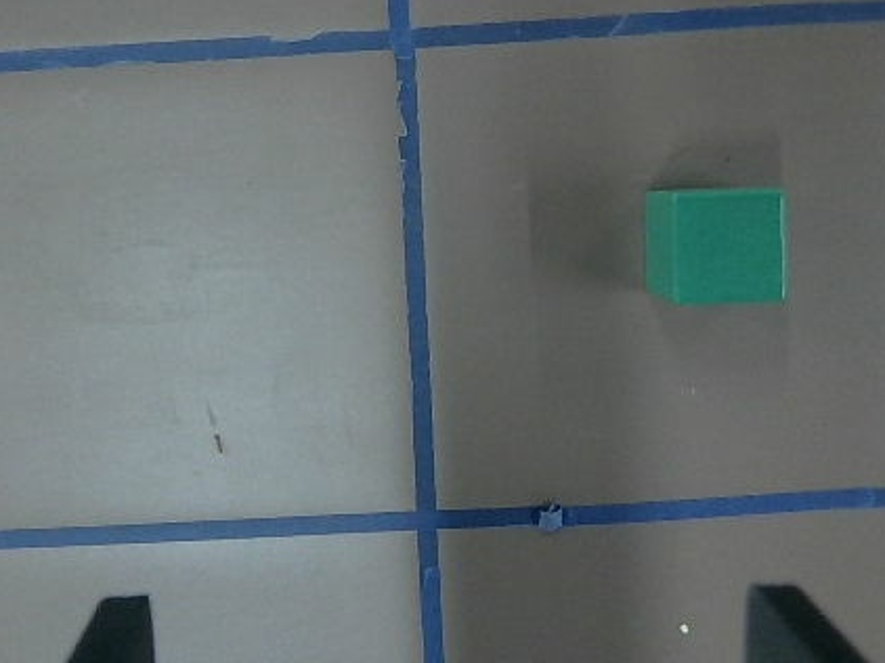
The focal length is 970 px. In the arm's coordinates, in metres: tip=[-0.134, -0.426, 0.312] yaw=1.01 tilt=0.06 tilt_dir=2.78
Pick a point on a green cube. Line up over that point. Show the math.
Green cube: pixel (718, 250)
Going straight down, the gripper lands at: (405, 346)
Gap right in the picture ≈ 0.136 m
Gap up in the picture ≈ 0.045 m
Picture right, in the arm's axes = (cos(yaw), sin(yaw)) = (cos(1.01), sin(1.01)) = (0.532, 0.847)
Picture up, in the arm's axes = (-sin(yaw), cos(yaw)) = (-0.847, 0.532)
Move = gap right * picture right + gap up * picture up = 0.136 * (0.532, 0.847) + 0.045 * (-0.847, 0.532) = (0.034, 0.139) m
Target = tip + move = (-0.134, -0.426) + (0.034, 0.139) = (-0.100, -0.287) m
Length of the move = sqrt(0.034^2 + 0.139^2) = 0.143 m
Lined up already (within 0.02 m)? 0.143 >= 0.02, so no
